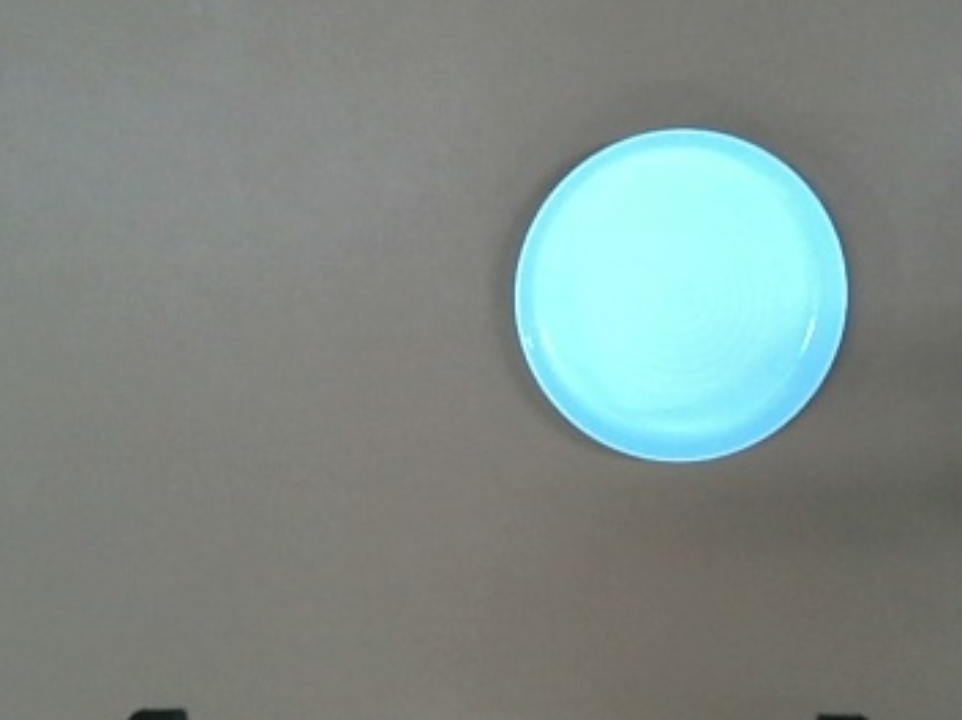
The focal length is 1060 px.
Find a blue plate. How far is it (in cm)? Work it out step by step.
Position in the image: (682, 293)
Edge pixels: (681, 129), (681, 462)
Size in the image = 462 - 129 = 333 px
Actual size ≈ 18.7 cm
Depth = focal length × actual size / size in the image = 1060 × 18.7 / 333 = 59.5 cm
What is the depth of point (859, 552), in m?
0.63
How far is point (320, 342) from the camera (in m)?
0.61
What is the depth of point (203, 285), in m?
0.61
